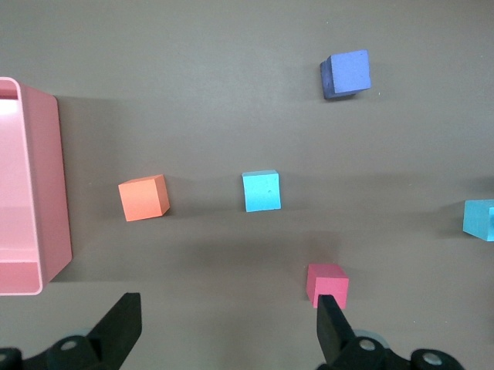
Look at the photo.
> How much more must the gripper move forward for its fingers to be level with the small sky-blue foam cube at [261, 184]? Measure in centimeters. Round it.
32 centimeters from the fingertips.
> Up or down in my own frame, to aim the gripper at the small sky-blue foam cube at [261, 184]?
Move the gripper up.
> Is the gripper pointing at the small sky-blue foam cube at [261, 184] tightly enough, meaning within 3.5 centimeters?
nope
